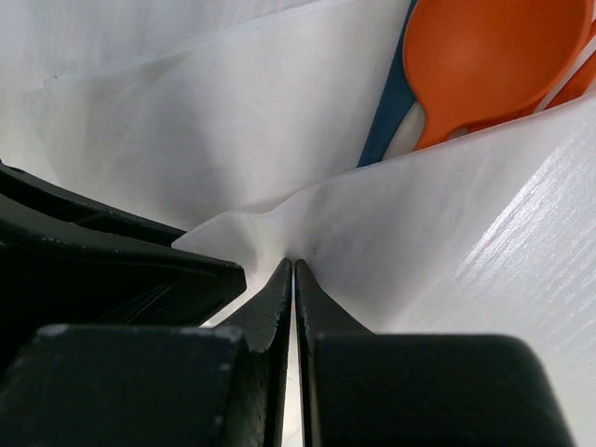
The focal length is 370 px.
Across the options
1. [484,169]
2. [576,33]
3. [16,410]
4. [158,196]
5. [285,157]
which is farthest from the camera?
[158,196]

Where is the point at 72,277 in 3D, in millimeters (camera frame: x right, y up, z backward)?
(-57, -14, -90)

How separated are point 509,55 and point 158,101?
0.118 meters

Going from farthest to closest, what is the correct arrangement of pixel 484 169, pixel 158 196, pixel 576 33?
pixel 158 196
pixel 484 169
pixel 576 33

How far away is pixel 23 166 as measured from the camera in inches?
6.73

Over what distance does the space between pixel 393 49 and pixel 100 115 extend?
11.8 centimetres

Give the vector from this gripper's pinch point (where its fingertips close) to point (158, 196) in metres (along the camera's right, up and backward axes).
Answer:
(-0.058, 0.030, -0.007)

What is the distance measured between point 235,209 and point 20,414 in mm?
120

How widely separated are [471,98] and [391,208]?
0.130 feet

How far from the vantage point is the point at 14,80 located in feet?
0.505

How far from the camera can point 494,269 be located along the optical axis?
0.420 feet

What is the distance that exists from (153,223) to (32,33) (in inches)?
3.58

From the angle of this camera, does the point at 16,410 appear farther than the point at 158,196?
No

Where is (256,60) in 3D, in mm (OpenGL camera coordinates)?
(-15, 56, -124)

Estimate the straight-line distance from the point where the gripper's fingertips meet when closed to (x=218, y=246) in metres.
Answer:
0.032

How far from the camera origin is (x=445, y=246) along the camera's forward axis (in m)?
0.120

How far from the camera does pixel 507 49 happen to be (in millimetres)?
96

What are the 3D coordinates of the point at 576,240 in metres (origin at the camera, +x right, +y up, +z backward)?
(0.090, -0.006, -0.117)

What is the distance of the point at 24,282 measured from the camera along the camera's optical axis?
0.083 m

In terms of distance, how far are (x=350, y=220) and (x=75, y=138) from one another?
4.87 inches

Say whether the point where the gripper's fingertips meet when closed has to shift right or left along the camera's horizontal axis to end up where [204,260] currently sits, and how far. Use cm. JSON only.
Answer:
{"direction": "left", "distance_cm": 2.9}

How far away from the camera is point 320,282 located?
0.139 meters

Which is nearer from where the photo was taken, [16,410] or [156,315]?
[16,410]

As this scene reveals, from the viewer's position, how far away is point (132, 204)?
0.532 ft

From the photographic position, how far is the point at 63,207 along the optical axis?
0.365 feet

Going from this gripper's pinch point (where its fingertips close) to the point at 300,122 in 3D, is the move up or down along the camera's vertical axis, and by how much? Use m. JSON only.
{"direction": "up", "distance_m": 0.053}

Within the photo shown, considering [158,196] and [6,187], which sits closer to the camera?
[6,187]
